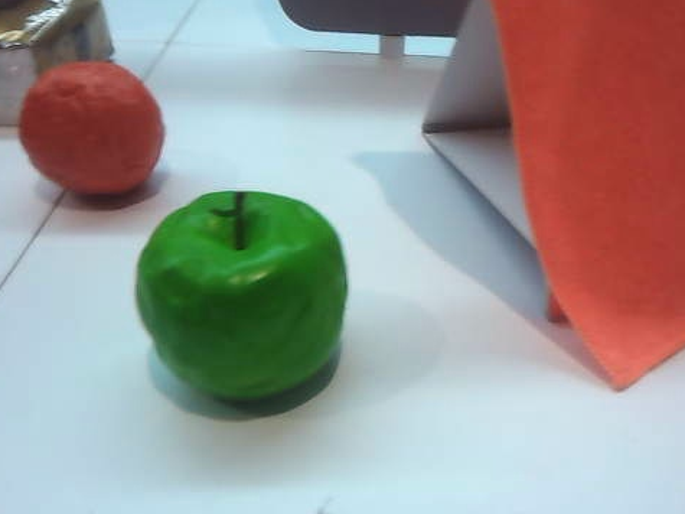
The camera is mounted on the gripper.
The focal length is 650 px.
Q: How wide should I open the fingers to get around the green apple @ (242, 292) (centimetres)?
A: 7.6
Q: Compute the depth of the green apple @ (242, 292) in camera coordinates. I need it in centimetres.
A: 22.7
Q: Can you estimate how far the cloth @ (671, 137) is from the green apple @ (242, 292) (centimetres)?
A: 19.6
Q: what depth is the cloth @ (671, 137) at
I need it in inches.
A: 11.4
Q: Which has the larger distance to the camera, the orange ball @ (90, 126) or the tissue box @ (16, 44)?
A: tissue box
